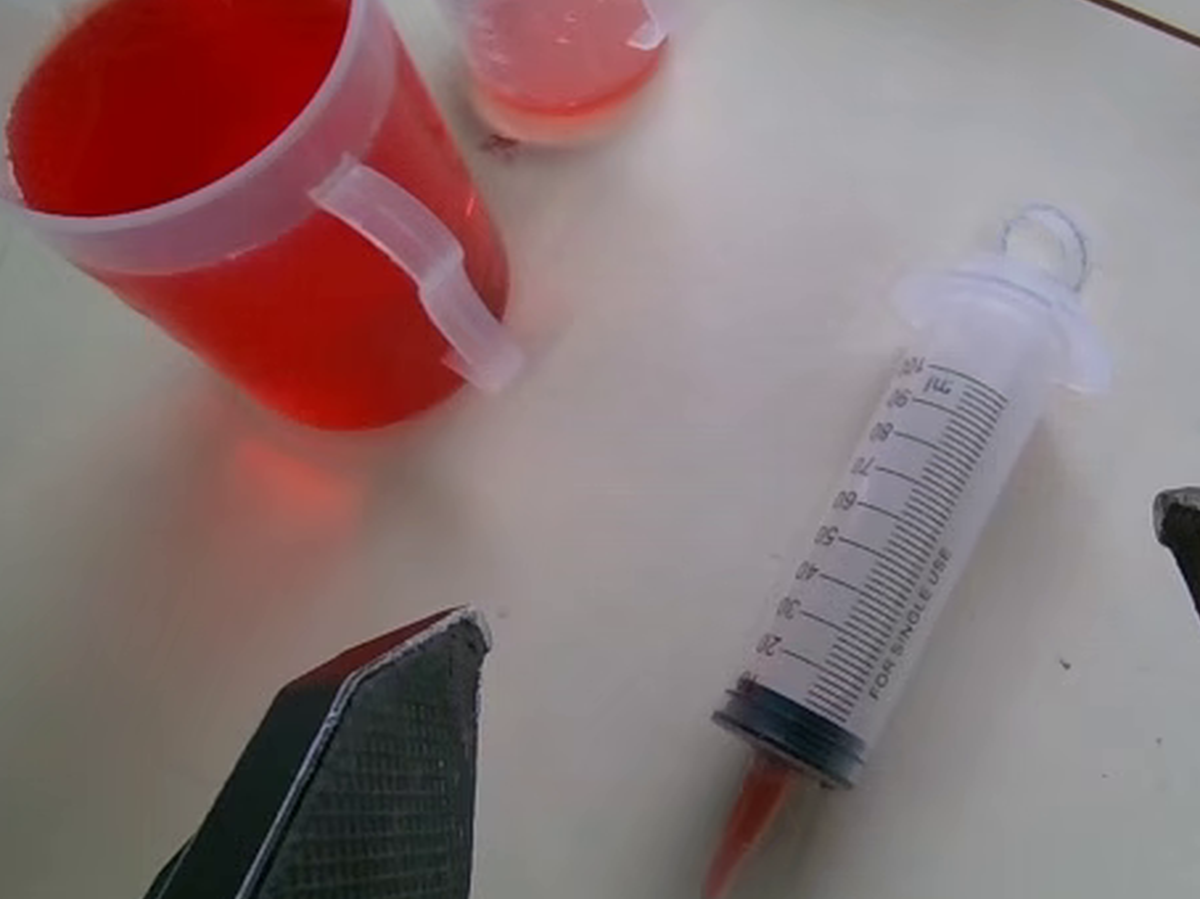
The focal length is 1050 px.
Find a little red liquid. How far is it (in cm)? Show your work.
Pixel: (559, 67)
Edge pixels: (471, 74), (645, 12)
Size in the image = √((645 − 471)² + (74 − 12)²) = 185 px
Actual size ≈ 5.2 cm
Depth = focal length × actual size / size in the image = 1050 × 5.2 / 185 = 29.5 cm
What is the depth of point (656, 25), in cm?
29.1
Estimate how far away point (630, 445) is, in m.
0.26
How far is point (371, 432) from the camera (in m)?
0.27
